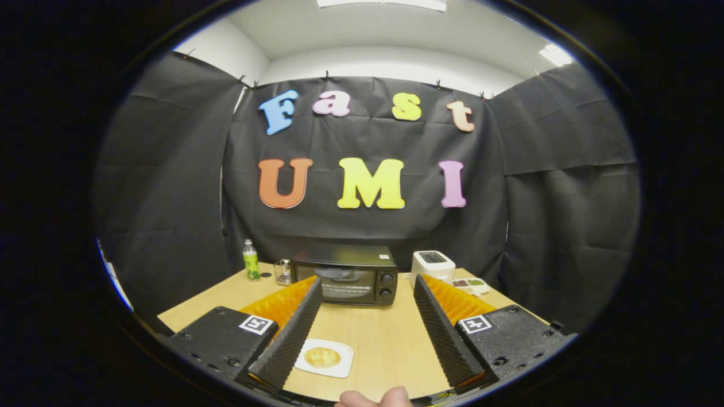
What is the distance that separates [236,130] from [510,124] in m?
1.78

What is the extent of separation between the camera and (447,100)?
102.9cm

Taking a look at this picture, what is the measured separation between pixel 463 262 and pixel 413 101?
1.20m

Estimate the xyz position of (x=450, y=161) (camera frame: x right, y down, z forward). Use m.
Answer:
(0.511, -0.289, 0.985)

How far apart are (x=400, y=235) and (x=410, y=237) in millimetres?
55

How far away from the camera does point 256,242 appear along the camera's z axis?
922 mm

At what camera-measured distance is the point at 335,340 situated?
358 mm

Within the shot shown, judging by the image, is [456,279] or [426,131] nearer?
[456,279]

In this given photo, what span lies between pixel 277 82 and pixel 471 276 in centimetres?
183.7

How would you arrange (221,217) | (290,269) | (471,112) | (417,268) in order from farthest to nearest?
(471,112)
(221,217)
(417,268)
(290,269)

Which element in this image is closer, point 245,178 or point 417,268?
point 417,268

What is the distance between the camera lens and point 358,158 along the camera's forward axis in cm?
101.1

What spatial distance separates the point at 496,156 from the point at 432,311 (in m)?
1.28

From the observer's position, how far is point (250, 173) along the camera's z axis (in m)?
0.95

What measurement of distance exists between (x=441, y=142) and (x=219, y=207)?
1.39 meters

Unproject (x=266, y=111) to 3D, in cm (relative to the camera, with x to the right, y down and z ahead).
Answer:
(-64.5, -71.3, 99.1)

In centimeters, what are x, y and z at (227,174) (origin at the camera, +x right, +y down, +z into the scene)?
(-80.8, -20.6, 90.7)

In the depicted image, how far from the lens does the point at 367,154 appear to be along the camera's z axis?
1.01 meters

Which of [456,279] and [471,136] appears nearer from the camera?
[456,279]

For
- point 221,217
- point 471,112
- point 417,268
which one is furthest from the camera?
point 471,112

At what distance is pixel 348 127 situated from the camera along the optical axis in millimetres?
1013

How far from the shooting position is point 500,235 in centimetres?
92.8

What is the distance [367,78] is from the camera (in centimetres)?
102.9
